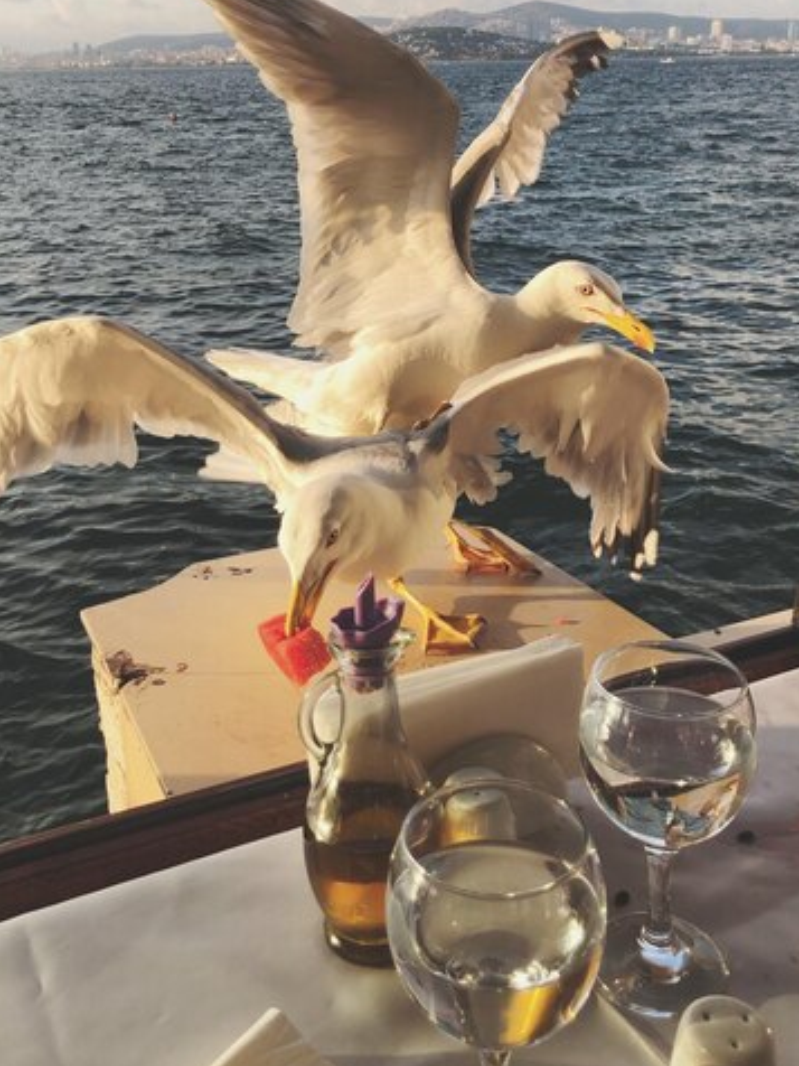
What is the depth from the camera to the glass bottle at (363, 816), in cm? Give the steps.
Edge pixels: (361, 647), (367, 966)
Physical size across the line of sight ≈ 20.4 cm
Apparent size = √((367 − 361)² + (966 − 647)²) = 319 px
Focal length ≈ 1180 px
Depth = focal length × physical size / apparent size = 1180 × 20.4 / 319 = 75.5 cm
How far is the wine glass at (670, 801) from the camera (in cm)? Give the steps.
Edge pixels: (667, 640), (667, 1020)
Physical size across the line of sight ≈ 24.9 cm
Apparent size = 1020 − 640 = 380 px
Depth = focal length × physical size / apparent size = 1180 × 24.9 / 380 = 77.3 cm
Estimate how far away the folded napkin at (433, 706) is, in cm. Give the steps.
Edge pixels: (320, 699), (580, 711)
Physical size across the line of sight ≈ 19.9 cm
Apparent size = √((580 − 320)² + (711 − 699)²) = 260 px
Depth = focal length × physical size / apparent size = 1180 × 19.9 / 260 = 90.3 cm
